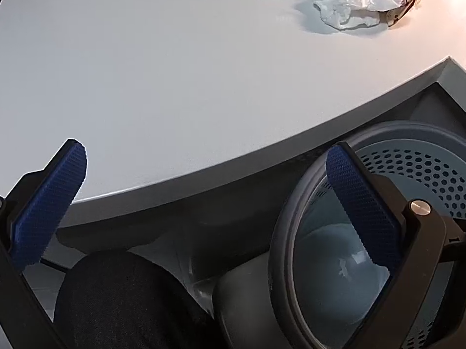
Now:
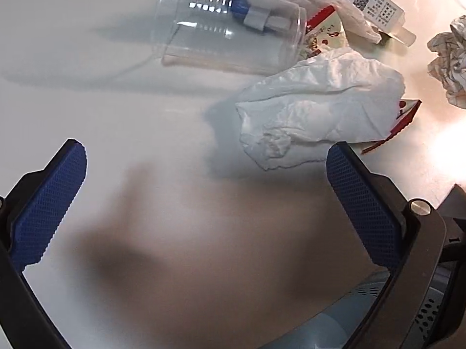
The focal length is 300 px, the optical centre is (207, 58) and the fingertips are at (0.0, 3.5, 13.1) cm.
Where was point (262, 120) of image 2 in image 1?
[332, 4]
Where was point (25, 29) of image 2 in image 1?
out of view
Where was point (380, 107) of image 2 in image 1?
out of view
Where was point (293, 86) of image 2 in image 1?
out of view
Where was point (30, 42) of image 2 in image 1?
out of view
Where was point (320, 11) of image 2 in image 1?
out of view
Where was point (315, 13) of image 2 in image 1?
out of view
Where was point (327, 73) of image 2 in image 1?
out of view
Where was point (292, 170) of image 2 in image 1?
[354, 30]
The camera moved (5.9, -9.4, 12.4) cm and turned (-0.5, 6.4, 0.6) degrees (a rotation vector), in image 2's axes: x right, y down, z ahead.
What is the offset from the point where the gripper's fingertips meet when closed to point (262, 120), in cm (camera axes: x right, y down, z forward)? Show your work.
Match in image 1: (332, 4)
Lens distortion: noticeable, but triangulation still works here
Without the rotation = (332, 4) rotated by (0.5, -6.4, -0.6) degrees = (294, 2)
Shift in y = 2 - 120 = -118 px
Pixels from centre = 2 - 58 = -56 px
Depth = (focal length * move down - pixels from centre * move ahead) / shift = (300 * (-9.4) - (-56) * 12.4) / (-118) = (-2820 - (-694.4)) / (-118) = -2125.6 / (-118) = 18.0 cm
Right of the camera ~ 3.5 cm
Down from the camera ~ 3.8 cm
From the fingertips = (right, down, depth) - fingertips = (3.5, 3.8, 18.0) - (0.0, 3.5, 13.1) = (3.5, 0.3, 4.9) cm
Between the fingers? no
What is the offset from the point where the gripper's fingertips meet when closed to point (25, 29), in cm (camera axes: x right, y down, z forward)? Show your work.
Match in image 1: out of view, so can't triangulate
Estimated depth ~ 25.4 cm
Right of the camera ~ -17.8 cm
Down from the camera ~ -2.9 cm
From the fingertips = (right, down, depth) - fingertips = (-17.8, -2.9, 25.4) - (0.0, 3.5, 13.1) = (-17.8, -6.4, 12.3) cm
Between the fingers? no
